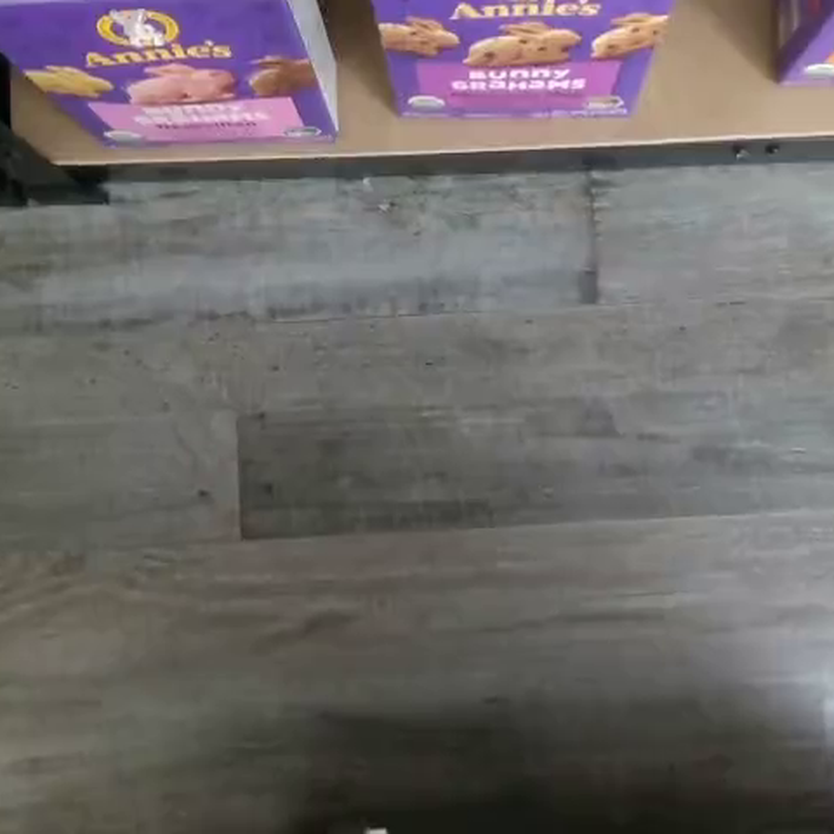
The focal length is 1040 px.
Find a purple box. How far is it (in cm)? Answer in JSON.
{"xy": [541, 59], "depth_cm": 53.8}
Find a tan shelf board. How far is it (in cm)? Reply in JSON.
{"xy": [711, 91], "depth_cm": 62.3}
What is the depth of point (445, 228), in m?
0.693
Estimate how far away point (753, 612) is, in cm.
66.8
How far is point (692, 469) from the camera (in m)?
0.676
